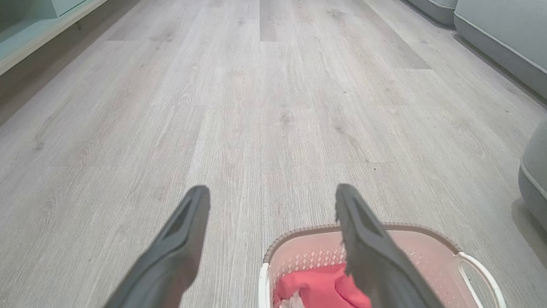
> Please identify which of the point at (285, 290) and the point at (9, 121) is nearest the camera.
the point at (285, 290)
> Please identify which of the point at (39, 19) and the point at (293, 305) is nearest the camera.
the point at (293, 305)
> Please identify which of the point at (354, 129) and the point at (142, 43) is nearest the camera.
the point at (354, 129)
